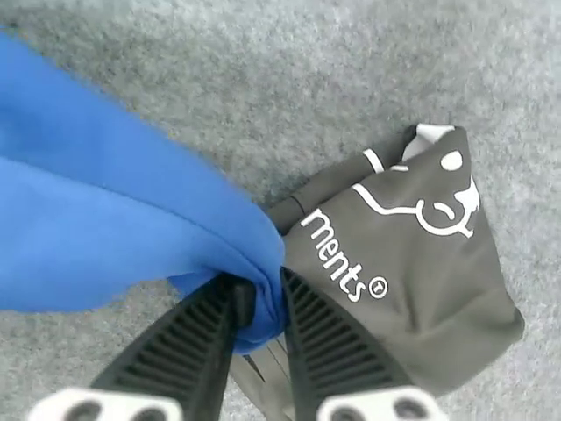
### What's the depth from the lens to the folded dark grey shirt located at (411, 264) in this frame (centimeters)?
roughly 23.3 centimeters

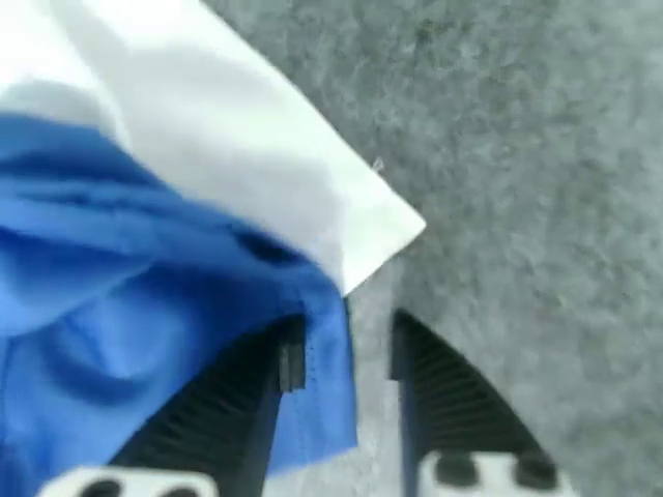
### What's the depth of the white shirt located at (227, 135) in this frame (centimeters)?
roughly 10.0 centimeters

